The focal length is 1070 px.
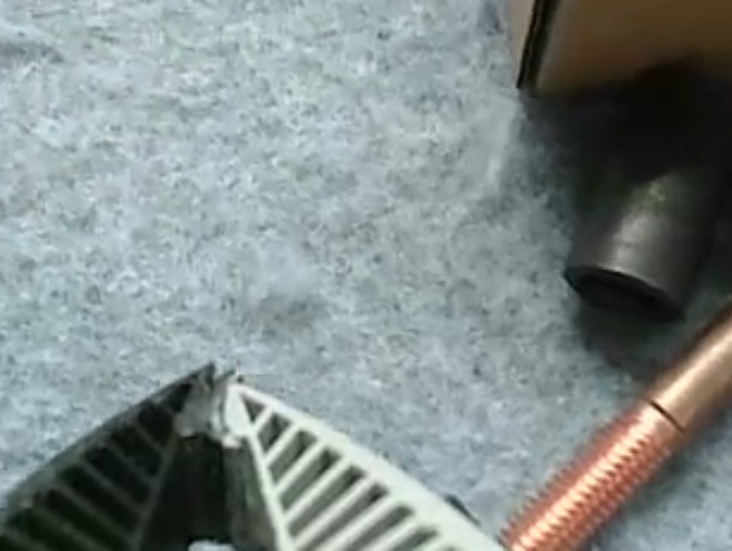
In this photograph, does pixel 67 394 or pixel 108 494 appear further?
pixel 67 394

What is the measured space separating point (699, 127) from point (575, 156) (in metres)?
0.021

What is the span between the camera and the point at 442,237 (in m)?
0.169

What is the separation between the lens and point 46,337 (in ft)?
0.544

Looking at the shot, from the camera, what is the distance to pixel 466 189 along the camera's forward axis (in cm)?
17.1

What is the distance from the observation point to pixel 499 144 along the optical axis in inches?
6.83

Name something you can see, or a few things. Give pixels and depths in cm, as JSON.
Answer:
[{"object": "dark sleeve", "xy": [656, 208], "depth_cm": 15.3}, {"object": "copper bolt", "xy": [716, 382], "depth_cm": 15.3}]

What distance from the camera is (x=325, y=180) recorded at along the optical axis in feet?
0.565

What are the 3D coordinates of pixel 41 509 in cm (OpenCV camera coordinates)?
(-3.1, 2.2, 10.2)

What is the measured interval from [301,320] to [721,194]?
0.207 ft

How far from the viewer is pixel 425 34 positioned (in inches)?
7.07

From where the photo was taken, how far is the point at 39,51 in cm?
18.0

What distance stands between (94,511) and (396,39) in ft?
0.338

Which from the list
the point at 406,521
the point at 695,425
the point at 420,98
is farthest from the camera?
the point at 420,98

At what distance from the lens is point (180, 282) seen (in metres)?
0.168

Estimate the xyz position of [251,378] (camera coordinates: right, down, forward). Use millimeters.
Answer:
(-17, 16, 163)

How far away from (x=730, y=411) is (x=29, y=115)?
0.390 feet
